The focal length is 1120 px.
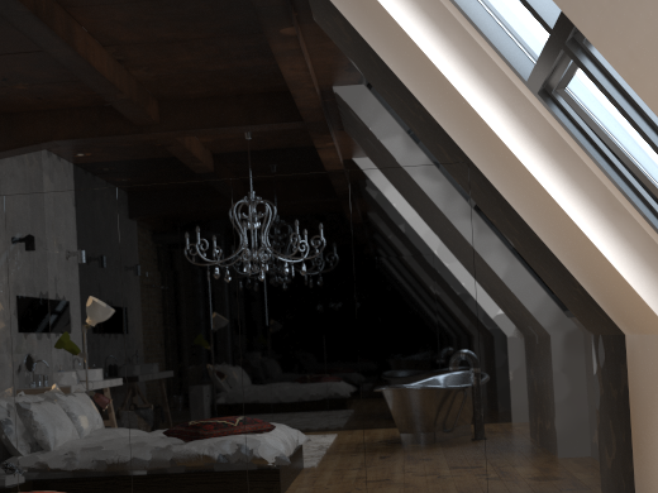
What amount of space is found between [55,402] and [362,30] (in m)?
2.70

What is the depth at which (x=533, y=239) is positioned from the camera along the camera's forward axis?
6209 millimetres

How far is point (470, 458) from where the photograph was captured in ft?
20.1

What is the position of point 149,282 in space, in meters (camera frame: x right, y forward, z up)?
(-1.01, 6.33, -0.20)

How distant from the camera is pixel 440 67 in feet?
17.1

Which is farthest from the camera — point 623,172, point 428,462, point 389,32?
point 428,462

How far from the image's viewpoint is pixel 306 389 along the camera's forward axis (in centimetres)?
622

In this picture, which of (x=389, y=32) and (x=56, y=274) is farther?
(x=56, y=274)

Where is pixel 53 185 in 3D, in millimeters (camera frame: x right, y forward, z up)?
(-1577, 6409, 351)

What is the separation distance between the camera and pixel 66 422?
629 centimetres

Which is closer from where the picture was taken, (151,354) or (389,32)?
(389,32)

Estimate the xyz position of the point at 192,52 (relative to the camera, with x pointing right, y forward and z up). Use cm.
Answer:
(-77, 642, 110)

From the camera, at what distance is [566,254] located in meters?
5.89

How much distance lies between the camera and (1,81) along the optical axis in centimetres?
648

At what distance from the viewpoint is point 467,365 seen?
6.18 metres

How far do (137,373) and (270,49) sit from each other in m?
1.97

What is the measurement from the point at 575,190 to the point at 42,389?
318 centimetres

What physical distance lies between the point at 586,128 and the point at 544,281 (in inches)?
60.0

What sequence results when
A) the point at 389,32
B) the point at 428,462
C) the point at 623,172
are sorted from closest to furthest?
the point at 623,172, the point at 389,32, the point at 428,462

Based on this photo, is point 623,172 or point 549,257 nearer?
point 623,172

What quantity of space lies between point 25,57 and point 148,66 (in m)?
0.72

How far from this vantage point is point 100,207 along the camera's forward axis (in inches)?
251

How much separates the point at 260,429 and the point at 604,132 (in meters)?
2.57
